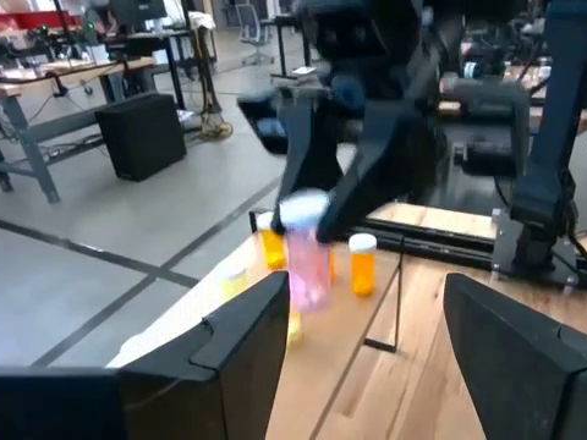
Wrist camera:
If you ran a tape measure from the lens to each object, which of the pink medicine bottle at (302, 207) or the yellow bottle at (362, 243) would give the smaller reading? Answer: The pink medicine bottle
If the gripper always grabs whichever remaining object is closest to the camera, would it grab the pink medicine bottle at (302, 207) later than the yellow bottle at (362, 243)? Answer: No
